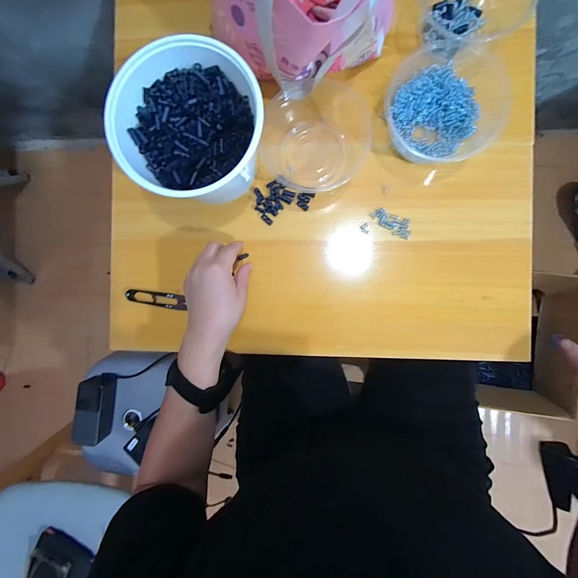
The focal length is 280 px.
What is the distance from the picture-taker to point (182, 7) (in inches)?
17.23

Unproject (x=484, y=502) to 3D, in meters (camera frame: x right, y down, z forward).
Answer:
(0.308, 0.338, 0.447)

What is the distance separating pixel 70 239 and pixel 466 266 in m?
1.102

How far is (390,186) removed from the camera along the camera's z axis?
41.2cm

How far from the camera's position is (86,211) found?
93.5cm

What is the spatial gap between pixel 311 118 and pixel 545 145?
2.800 feet

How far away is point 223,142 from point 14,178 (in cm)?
90.9

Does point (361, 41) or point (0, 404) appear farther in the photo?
point (0, 404)

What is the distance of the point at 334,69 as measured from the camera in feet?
1.198

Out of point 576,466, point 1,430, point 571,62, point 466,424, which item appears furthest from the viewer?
point 1,430

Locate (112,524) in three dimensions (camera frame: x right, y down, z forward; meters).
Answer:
(-0.187, 0.250, 0.301)

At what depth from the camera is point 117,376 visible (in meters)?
0.602

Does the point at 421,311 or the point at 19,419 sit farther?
the point at 19,419

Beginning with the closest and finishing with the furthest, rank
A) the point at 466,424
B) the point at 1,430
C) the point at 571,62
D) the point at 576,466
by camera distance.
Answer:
the point at 576,466
the point at 466,424
the point at 571,62
the point at 1,430

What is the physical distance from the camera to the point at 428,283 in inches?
17.26

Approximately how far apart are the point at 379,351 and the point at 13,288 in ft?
3.822

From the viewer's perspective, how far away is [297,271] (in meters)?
0.464

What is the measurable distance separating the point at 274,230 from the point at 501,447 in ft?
3.283

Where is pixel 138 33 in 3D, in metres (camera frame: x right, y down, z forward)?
(-0.232, -0.395, 0.437)

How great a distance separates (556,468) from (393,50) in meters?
0.580

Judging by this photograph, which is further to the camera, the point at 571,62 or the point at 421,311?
the point at 571,62

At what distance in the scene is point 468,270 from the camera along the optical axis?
40.9cm

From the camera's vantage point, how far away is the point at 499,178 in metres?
0.390
